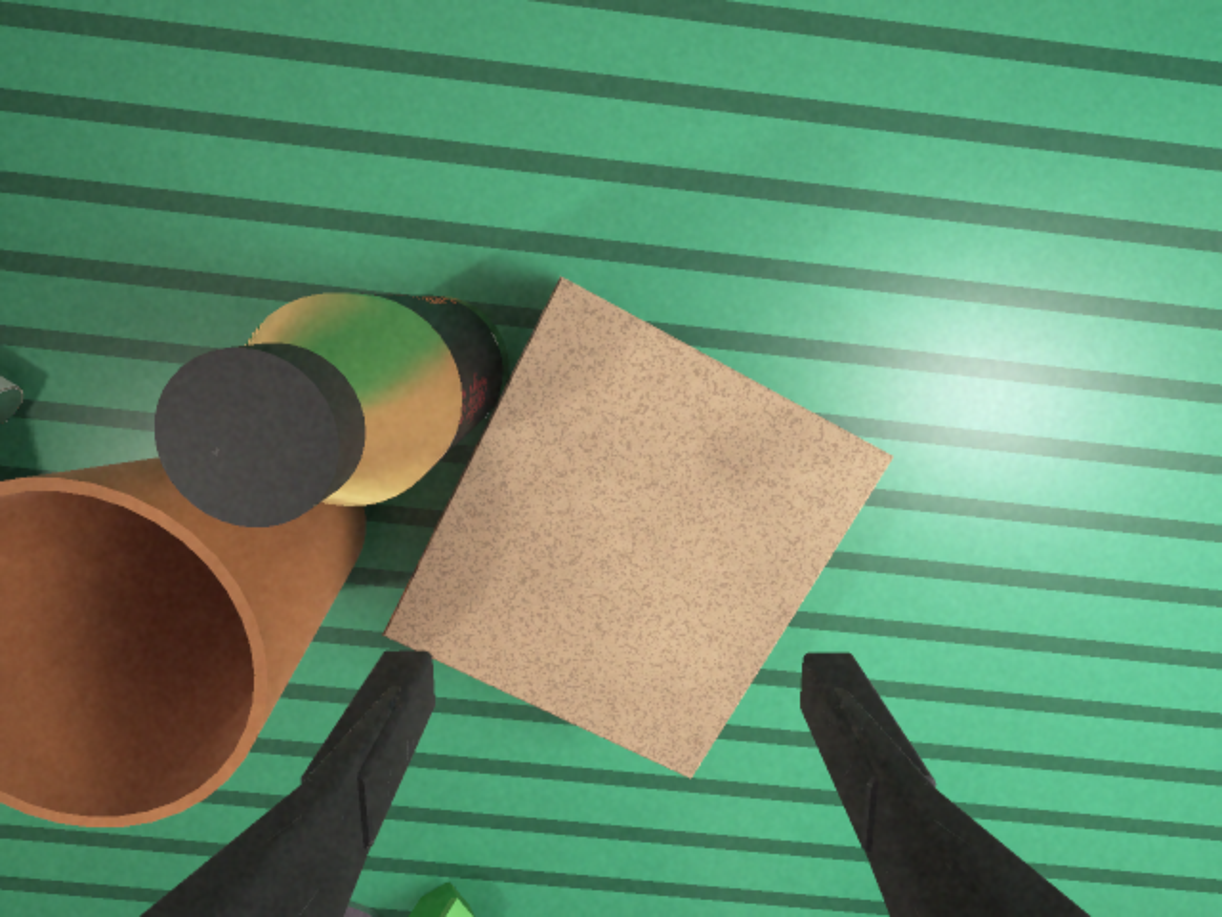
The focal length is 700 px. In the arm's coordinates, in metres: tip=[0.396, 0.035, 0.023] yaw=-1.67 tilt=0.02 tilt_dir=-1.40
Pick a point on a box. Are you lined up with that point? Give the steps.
Box: at (632, 532)
Spot straight below the gripper: (613, 544)
Gap right in the picture ≈ 0.006 m
Gap up in the picture ≈ 0.005 m
Picture right, in the arm's axes = (cos(yaw), sin(yaw)) = (cos(-1.67), sin(-1.67)) = (-0.099, -0.995)
Picture up, in the arm's axes = (-sin(yaw), cos(yaw)) = (0.995, -0.099)
Move = gap right * picture right + gap up * picture up = 0.006 * (-0.099, -0.995) + 0.005 * (0.995, -0.099) = (0.004, -0.006) m
Target = tip + move = (0.396, 0.035) + (0.004, -0.006) = (0.400, 0.029) m
Length of the move = sqrt(0.004^2 + (-0.006)^2) = 0.007 m
Lined up (within 0.02 m)? 0.007 < 0.02, so yes
